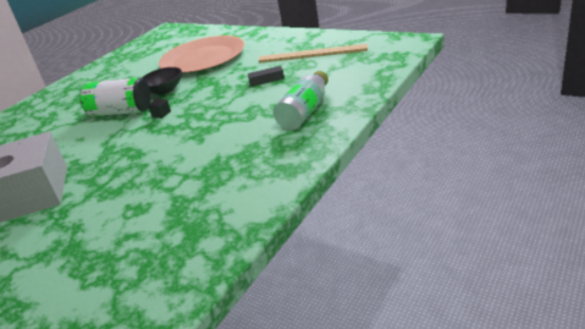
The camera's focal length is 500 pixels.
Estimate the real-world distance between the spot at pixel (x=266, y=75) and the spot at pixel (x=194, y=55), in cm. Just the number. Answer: 27.5
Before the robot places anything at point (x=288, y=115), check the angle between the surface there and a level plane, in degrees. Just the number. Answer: 90
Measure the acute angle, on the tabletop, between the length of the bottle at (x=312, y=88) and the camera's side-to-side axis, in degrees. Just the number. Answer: 64
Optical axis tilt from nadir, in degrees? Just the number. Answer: 56
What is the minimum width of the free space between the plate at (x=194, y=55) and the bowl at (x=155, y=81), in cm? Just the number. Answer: 1.3
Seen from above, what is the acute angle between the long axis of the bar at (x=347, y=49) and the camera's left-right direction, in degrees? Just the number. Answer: 7
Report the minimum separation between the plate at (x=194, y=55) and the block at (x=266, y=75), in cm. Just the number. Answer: 10.6
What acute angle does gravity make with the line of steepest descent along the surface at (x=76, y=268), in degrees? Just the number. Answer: 90
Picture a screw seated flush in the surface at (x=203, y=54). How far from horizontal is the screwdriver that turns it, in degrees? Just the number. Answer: 90
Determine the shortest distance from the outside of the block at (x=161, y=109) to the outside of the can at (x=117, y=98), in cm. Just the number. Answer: 2.0
